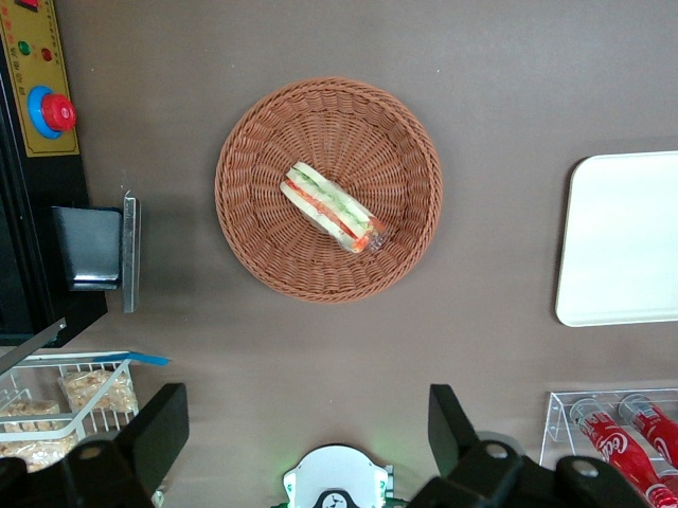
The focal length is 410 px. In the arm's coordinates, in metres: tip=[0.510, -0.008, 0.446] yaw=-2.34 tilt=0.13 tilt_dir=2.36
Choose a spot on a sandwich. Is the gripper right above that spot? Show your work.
Sandwich: at (331, 206)
Going straight down, the gripper lands at: (329, 220)
Error right in the picture ≈ 0.001 m
Error up in the picture ≈ 0.015 m
Picture right, in the arm's axes = (cos(yaw), sin(yaw)) = (cos(-2.34), sin(-2.34)) = (-0.696, -0.718)
Picture up, in the arm's axes = (-sin(yaw), cos(yaw)) = (0.718, -0.696)
Move = error right × picture right + error up × picture up = 0.001 × (-0.696, -0.718) + 0.015 × (0.718, -0.696) = (0.010, -0.011) m
Target = tip + move = (0.510, -0.008) + (0.010, -0.011) = (0.520, -0.019) m
Length of the move = √(0.010² + (-0.011)²) = 0.015 m
Lined up (within 0.02 m)? 0.015 < 0.02, so yes
